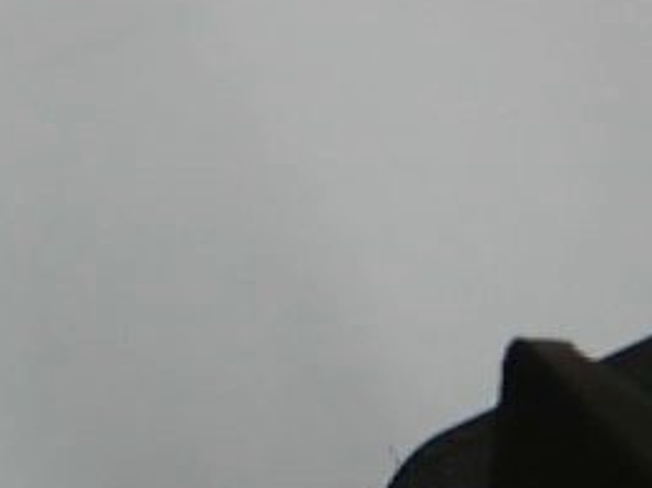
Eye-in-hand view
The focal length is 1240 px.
What distance separates the surface at <200, 446> from the surface at <172, 257>?
A. 7 centimeters
B. 13 centimeters
C. 9 centimeters
D. 5 centimeters
A
Camera distance of the surface at <371, 386>?
A. 43 centimeters
B. 27 centimeters
C. 70 centimeters
D. 16 centimeters
A
Tell me the distance from the viewpoint to the surface at <147, 456>.
A. 265 centimeters
B. 77 centimeters
C. 42 centimeters
D. 143 centimeters
C
What's the distance from my viewpoint to the surface at <172, 51>?
A. 23 centimeters
B. 46 centimeters
B
The surface at <200, 446> — depth?
A. 247 centimeters
B. 76 centimeters
C. 42 centimeters
D. 137 centimeters
C
Tell me the distance from the viewpoint to the surface at <172, 257>.
A. 44 centimeters
B. 77 centimeters
A
depth of the surface at <66, 310>
A. 87 centimeters
B. 43 centimeters
B
what is distance of the surface at <16, 23> to the camera
A. 23 centimeters
B. 46 centimeters
B
